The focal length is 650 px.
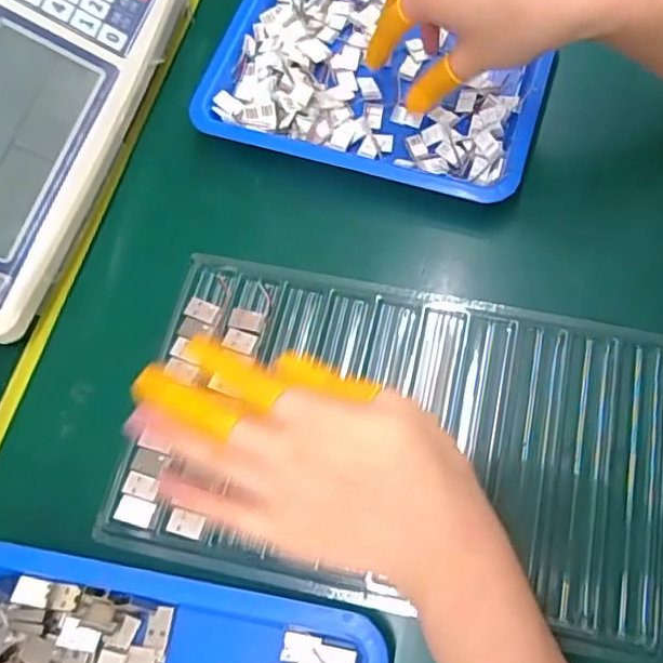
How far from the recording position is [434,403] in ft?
1.22

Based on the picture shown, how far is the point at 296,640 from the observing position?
34.6 cm

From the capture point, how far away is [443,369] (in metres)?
0.38

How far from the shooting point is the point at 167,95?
483mm

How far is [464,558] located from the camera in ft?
0.92

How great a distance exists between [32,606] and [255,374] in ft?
0.53

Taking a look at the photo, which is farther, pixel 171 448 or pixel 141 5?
pixel 141 5

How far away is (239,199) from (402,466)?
0.744 ft

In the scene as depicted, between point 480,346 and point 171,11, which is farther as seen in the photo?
point 171,11

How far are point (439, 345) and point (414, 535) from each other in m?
0.12

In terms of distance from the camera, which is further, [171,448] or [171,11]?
[171,11]

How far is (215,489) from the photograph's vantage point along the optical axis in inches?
12.60

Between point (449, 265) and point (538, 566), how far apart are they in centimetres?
17.3

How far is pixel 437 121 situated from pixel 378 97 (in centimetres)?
4.6

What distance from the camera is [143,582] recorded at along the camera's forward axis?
0.35m

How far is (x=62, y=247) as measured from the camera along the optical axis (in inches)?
16.01

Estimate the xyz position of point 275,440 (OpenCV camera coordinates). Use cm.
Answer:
(-2.1, 4.5, 30.2)

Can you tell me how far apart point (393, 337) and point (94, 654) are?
0.21 metres

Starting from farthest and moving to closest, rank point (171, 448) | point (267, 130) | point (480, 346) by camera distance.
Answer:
1. point (267, 130)
2. point (480, 346)
3. point (171, 448)

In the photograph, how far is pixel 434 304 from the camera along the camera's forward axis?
379 mm

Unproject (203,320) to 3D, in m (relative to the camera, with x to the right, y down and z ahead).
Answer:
(-0.071, -0.010, 0.399)

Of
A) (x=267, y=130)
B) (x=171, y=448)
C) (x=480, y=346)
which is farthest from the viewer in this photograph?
(x=267, y=130)

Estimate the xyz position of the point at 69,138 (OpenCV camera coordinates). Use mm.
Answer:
(-154, -120, 408)
